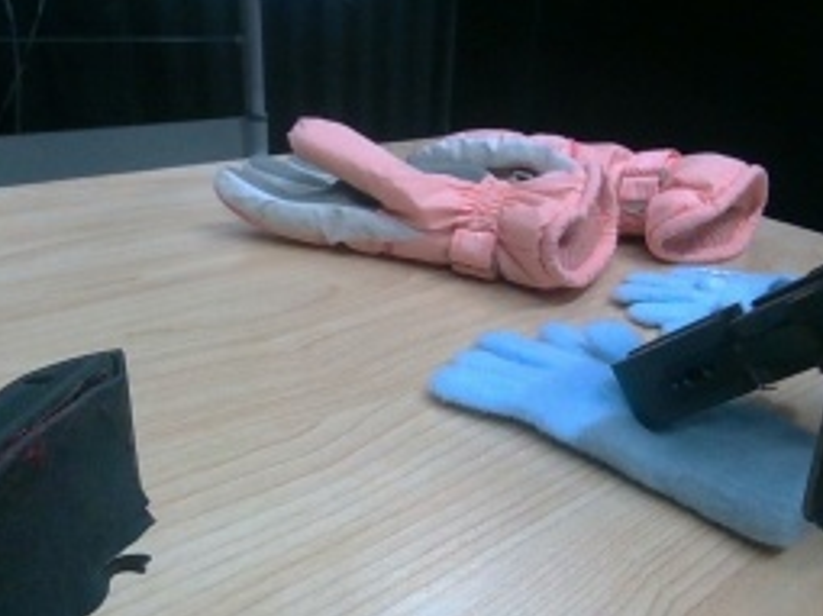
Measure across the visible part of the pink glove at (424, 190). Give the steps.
True size ~ 19.7 cm
Endpoints: (266, 158), (614, 230)
Apparent size = sqrt((614 - 266)**2 + (230 - 158)**2) = 355 px
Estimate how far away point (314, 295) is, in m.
0.325
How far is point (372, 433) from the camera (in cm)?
23.1
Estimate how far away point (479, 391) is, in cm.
24.3
